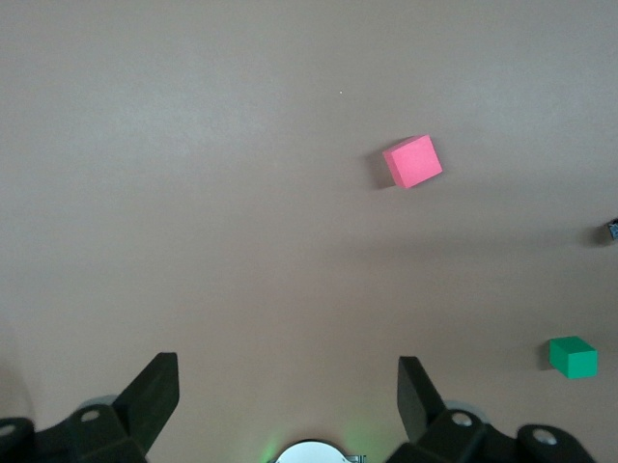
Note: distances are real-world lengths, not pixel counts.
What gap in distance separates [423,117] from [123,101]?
1.534 feet

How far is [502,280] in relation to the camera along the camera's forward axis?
2.131 feet

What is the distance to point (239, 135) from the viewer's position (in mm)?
588

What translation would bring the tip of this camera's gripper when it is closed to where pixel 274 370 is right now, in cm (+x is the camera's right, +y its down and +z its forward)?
(-5.8, 18.5, 51.9)

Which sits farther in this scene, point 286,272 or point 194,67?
point 286,272

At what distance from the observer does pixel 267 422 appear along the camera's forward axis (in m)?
0.708

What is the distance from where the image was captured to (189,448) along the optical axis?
0.720 m

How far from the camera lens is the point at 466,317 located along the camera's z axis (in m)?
0.665

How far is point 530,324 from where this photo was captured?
26.37 inches

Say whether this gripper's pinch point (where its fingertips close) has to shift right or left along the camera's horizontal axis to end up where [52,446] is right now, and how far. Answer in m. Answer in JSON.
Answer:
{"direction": "left", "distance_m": 0.059}

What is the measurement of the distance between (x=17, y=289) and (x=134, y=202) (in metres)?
0.266

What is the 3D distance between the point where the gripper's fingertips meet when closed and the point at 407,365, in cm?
5.3

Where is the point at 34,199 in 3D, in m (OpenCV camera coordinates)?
(-0.454, -0.060, 0.606)

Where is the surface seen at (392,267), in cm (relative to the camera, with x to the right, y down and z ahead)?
(13.8, 5.5, 64.1)

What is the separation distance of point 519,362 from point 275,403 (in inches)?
18.12

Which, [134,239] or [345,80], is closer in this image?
[345,80]

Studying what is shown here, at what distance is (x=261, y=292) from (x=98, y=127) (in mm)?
371

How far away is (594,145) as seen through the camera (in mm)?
599

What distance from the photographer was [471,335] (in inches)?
26.49

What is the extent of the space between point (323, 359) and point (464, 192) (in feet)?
1.252

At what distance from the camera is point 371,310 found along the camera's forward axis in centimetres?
65.9

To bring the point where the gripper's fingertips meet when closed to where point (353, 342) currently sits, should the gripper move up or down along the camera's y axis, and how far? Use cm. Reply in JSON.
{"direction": "down", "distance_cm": 13.1}

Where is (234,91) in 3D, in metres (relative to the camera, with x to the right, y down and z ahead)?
(-0.120, -0.222, 0.573)

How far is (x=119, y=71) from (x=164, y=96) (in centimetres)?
7.5

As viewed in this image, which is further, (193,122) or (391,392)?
(391,392)
